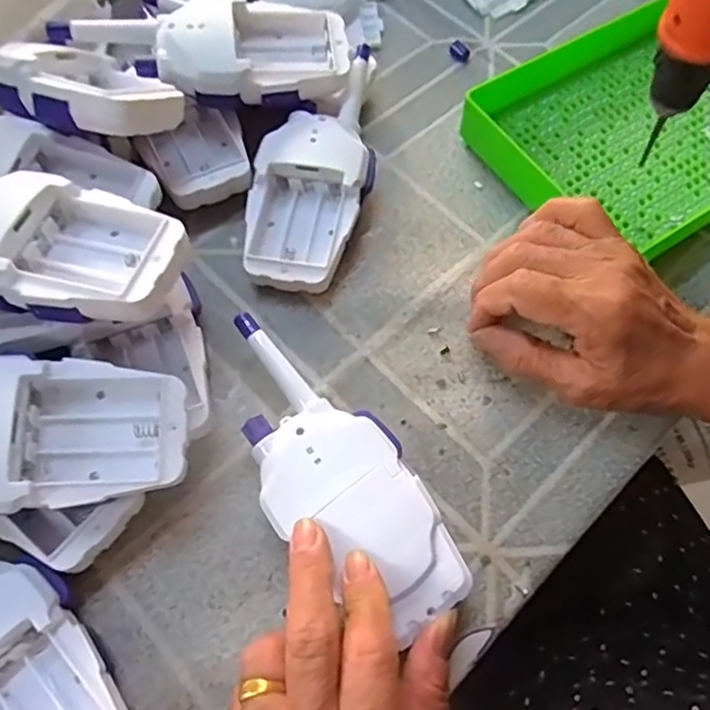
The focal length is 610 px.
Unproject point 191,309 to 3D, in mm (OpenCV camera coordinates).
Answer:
(-85, -24, 318)

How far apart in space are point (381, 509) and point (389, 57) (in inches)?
12.68

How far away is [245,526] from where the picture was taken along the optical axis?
0.967 ft

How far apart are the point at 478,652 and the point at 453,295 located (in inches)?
7.30

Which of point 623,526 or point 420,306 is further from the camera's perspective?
point 623,526

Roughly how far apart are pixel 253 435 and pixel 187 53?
20.9 cm

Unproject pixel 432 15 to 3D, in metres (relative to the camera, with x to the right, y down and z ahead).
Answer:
(0.057, -0.248, 0.448)

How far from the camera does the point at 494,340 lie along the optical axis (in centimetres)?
31.2

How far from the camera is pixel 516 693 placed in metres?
0.311

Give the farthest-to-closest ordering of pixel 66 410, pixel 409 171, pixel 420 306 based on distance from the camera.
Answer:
pixel 409 171, pixel 420 306, pixel 66 410

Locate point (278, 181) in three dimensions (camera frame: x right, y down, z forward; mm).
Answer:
(-44, -101, 354)

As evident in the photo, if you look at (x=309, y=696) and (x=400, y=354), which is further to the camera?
(x=400, y=354)

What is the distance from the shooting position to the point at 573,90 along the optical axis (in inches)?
16.17

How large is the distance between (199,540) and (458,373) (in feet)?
0.520

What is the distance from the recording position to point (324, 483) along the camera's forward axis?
27.1 cm

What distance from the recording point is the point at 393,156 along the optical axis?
0.394m

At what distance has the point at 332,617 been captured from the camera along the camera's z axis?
0.746 feet

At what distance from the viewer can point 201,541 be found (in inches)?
11.49

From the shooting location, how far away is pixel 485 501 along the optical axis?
304 millimetres

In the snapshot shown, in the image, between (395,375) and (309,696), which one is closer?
(309,696)

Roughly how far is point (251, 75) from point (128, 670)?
304 millimetres

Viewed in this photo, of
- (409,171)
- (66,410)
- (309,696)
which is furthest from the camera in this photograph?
(409,171)

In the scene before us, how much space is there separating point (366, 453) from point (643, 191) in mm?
246
